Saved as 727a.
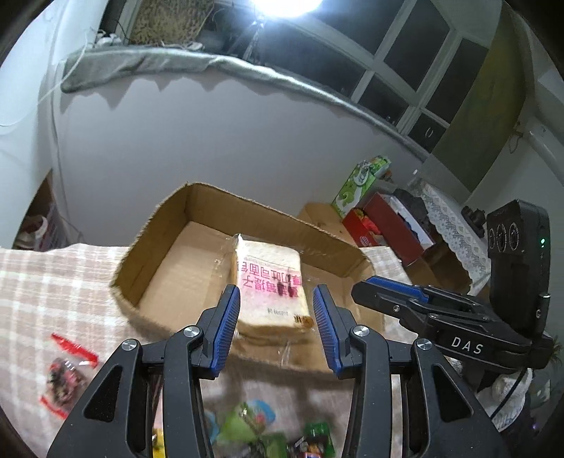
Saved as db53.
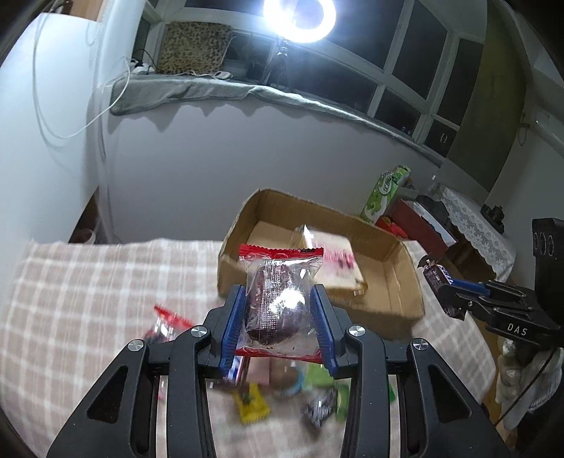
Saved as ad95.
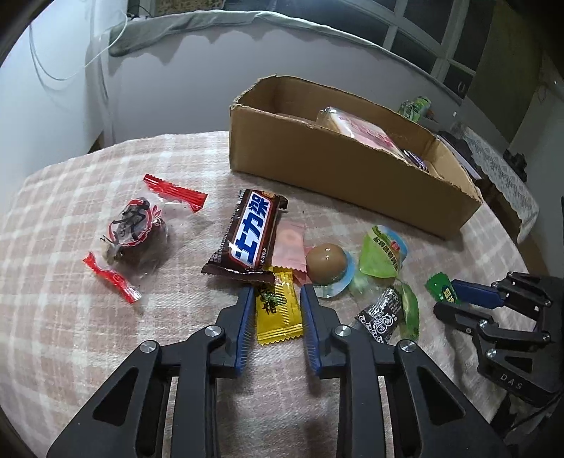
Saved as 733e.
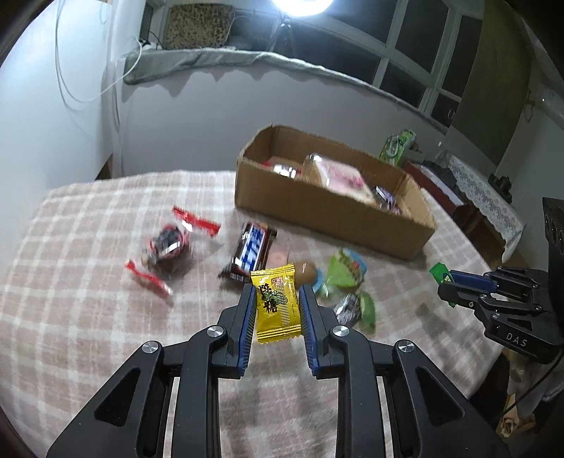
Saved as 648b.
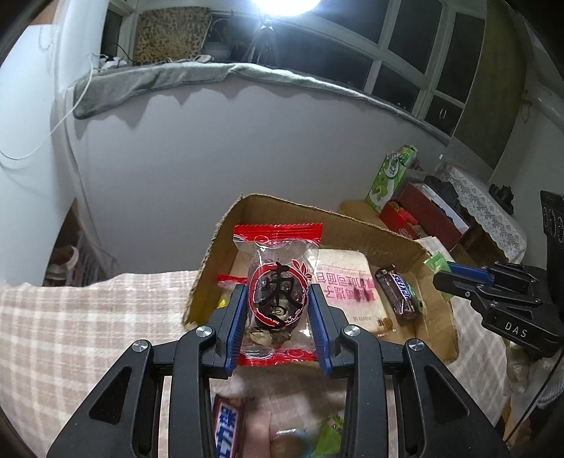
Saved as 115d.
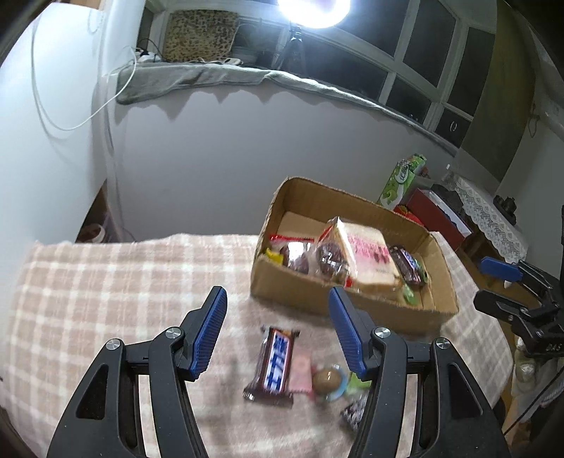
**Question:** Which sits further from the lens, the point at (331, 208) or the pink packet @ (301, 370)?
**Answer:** the point at (331, 208)

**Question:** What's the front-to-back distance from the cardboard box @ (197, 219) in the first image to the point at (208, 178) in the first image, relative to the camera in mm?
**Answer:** about 369 millimeters

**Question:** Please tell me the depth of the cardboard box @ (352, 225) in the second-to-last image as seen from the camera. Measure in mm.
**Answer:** about 254 millimeters

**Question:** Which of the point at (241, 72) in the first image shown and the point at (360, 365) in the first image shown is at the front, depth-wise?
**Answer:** the point at (360, 365) in the first image shown

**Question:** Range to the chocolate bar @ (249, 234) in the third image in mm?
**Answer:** about 130 millimeters

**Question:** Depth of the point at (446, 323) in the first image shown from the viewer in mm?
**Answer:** about 82 millimeters

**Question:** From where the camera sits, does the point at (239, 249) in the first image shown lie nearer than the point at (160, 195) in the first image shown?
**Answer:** yes

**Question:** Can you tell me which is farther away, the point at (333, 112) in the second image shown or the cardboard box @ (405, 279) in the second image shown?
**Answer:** the point at (333, 112) in the second image shown

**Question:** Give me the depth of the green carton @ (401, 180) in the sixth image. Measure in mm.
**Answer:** about 826 millimeters

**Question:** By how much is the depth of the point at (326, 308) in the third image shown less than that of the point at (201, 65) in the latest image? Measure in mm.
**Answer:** 303 millimeters

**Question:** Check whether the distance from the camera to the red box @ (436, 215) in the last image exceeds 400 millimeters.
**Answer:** yes

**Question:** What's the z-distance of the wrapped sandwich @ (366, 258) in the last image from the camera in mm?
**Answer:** about 244 millimeters

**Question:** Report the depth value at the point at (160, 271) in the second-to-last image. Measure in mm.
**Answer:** about 765 millimeters

